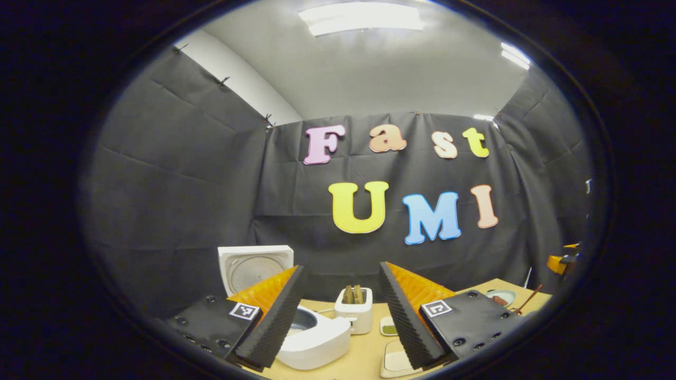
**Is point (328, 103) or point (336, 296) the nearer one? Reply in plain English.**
The nearer one is point (336, 296).

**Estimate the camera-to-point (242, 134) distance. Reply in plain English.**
Maybe 100.4 cm.

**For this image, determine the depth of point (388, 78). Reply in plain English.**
It's about 204.9 cm away.

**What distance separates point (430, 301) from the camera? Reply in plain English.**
Its depth is about 7.8 cm.

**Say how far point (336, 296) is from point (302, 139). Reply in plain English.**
About 123.9 cm, straight-line.

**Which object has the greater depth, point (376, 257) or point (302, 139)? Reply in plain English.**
I think point (302, 139).

